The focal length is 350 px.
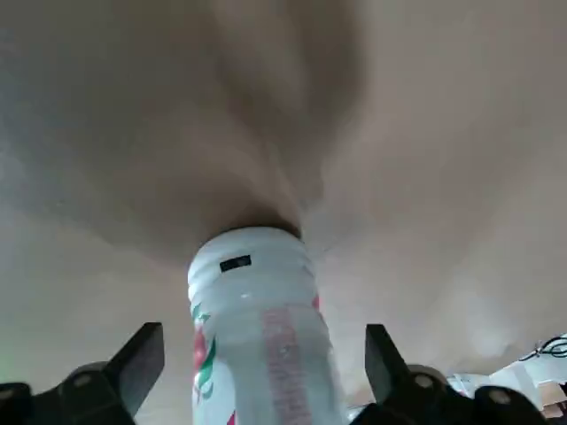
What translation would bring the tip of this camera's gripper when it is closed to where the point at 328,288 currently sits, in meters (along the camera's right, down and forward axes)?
(0.039, -0.001, 0.086)

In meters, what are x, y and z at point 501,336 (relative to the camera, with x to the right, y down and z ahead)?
(0.327, 0.180, 0.513)

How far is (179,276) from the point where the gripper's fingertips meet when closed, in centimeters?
6.3

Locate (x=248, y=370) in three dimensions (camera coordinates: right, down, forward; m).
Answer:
(-0.013, 0.057, 0.126)

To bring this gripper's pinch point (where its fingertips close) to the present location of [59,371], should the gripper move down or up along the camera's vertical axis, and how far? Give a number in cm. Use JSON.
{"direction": "down", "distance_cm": 7.2}

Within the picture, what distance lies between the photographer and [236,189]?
0.143 meters

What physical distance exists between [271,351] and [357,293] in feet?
0.470

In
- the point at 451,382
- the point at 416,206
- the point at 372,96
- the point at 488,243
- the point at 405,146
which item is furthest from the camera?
the point at 451,382

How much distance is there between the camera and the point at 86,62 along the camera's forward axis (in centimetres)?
9.2

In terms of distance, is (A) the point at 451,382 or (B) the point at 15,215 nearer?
(B) the point at 15,215

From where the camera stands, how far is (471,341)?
1.634 feet

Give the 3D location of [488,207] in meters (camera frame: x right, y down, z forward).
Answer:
(0.116, -0.006, 0.195)

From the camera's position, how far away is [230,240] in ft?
0.524

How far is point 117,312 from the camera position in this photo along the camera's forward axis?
8.29 inches

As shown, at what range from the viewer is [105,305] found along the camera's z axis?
0.201 metres

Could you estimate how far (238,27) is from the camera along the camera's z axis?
3.62 inches

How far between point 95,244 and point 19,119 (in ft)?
0.223

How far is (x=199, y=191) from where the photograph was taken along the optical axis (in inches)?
5.51

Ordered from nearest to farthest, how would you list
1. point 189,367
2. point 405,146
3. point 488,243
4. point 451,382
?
point 405,146 < point 488,243 < point 189,367 < point 451,382

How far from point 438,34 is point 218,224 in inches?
4.43

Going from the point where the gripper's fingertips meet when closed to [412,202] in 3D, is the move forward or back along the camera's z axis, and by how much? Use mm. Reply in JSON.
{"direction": "forward", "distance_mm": 20}

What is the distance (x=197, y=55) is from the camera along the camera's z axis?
96 mm

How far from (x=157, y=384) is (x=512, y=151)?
37.3 cm

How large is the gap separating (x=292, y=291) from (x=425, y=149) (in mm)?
83

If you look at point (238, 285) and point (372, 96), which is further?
point (238, 285)

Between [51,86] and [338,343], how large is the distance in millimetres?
335
